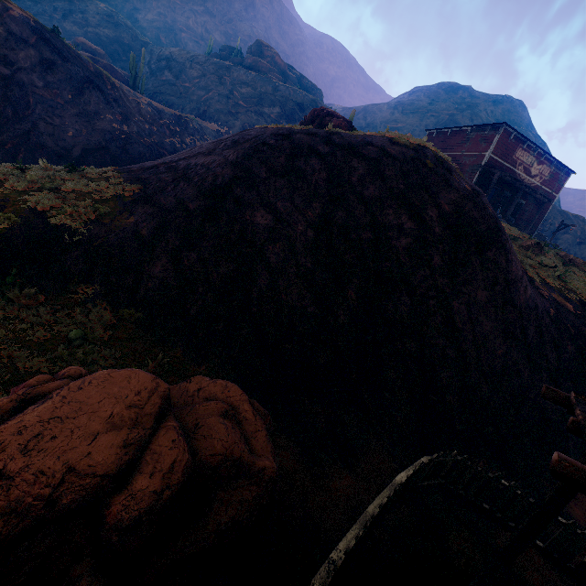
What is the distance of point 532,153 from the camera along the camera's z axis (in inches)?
933

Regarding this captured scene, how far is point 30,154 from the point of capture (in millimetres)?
18000

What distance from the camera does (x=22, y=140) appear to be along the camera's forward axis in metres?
18.0

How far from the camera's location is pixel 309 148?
40.4 feet

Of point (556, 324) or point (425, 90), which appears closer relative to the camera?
point (556, 324)

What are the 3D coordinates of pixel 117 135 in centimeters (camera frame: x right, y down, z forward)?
(-1385, -1240, 2314)

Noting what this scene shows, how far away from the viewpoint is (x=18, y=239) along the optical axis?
8195 millimetres

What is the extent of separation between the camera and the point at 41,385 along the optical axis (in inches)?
142

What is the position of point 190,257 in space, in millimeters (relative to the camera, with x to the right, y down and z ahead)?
(-3237, -1118, 9289)

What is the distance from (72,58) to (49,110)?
7467 mm

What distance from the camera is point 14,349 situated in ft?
19.5

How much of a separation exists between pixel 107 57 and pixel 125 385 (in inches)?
2246

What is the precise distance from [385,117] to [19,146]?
64.3m

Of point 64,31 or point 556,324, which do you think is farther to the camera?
point 64,31

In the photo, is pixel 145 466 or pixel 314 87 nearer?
pixel 145 466

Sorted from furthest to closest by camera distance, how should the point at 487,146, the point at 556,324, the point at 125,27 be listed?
the point at 125,27, the point at 487,146, the point at 556,324

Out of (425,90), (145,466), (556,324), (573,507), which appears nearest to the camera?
(145,466)

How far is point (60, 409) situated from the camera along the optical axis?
9.95 ft

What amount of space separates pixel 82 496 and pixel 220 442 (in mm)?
1479

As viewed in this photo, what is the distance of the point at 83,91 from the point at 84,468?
99.4ft

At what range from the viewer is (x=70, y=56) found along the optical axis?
23281 millimetres

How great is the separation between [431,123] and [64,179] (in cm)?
6456

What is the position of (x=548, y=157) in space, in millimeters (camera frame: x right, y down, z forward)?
(21146, -11275, 24297)
